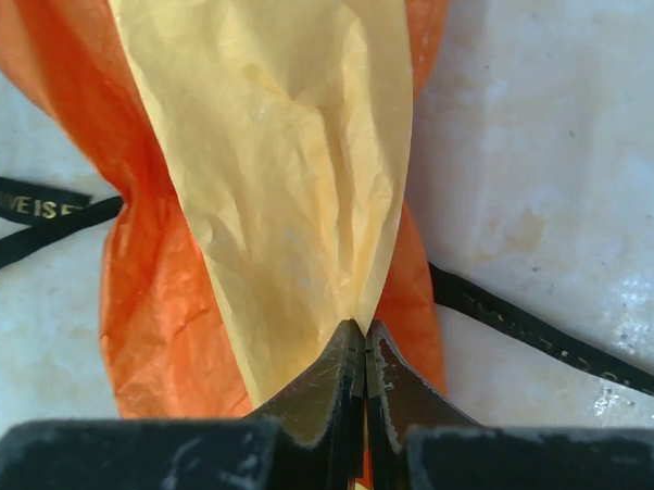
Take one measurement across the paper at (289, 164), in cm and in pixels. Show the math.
True span ≈ 8.3 cm
Edges: (182, 203), (409, 121)
Span in pixels = √((409 - 182)² + (203 - 121)²) = 241 px
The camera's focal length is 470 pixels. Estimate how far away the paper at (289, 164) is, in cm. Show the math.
Depth = focal length × true span / span in pixels = 470 × 8.3 / 241 = 16.2 cm
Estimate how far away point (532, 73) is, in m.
0.206
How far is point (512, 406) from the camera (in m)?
0.217
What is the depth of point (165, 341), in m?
0.247
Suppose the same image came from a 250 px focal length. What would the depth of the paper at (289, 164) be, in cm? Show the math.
Depth = focal length × true span / span in pixels = 250 × 8.3 / 241 = 8.6 cm
